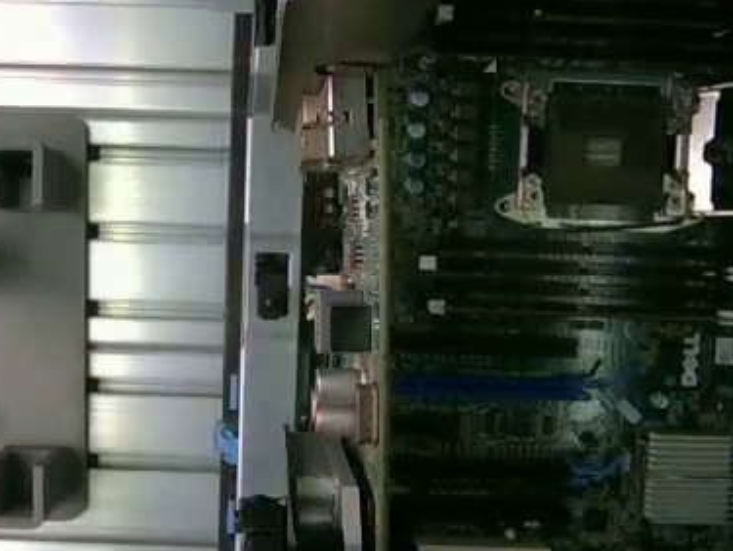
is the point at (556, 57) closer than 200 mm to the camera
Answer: no
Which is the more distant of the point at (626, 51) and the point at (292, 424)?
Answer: The point at (626, 51) is further away.
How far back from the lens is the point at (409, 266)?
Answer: 378 mm or so.
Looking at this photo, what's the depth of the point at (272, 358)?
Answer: It's 226 mm away.
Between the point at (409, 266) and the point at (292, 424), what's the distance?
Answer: About 165 mm apart.
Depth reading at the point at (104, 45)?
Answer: Depth: 382 mm.
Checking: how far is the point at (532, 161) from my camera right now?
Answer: Looks like 383 mm.
